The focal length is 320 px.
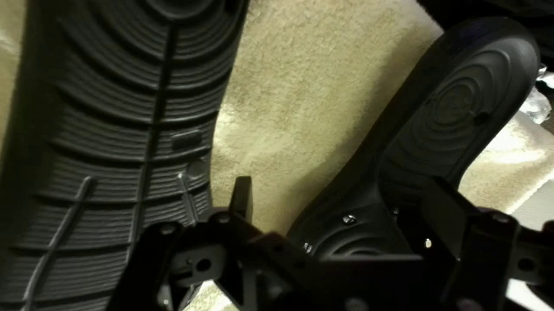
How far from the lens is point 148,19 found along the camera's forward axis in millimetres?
127

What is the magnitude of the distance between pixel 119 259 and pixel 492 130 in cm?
26.3

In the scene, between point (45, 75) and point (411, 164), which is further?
point (411, 164)

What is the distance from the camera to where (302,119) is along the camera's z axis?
0.757 ft

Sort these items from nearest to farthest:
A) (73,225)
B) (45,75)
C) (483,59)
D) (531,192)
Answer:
1. (45,75)
2. (73,225)
3. (483,59)
4. (531,192)

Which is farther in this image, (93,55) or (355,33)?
(355,33)

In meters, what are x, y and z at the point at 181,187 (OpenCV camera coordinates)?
(-0.054, 0.017, 0.175)

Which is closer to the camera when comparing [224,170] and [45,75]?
[45,75]

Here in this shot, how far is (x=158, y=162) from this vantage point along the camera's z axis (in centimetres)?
15.8

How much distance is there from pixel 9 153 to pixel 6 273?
52mm

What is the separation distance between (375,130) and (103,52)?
0.623ft

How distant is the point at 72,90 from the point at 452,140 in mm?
244

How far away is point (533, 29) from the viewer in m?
0.719

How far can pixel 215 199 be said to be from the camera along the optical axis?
25.1 cm

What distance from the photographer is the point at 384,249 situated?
269 mm

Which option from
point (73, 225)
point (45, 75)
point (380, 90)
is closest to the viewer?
point (45, 75)

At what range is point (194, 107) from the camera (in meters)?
0.158

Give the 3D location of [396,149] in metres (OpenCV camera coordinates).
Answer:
(0.090, -0.005, 0.245)

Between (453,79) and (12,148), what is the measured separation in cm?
24.3

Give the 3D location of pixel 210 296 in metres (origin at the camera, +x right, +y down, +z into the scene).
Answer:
(-0.068, 0.140, 0.315)

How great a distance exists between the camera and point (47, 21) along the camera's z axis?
0.112 metres

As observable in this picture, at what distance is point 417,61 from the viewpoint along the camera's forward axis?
0.229m

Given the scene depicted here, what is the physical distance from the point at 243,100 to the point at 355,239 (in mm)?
150
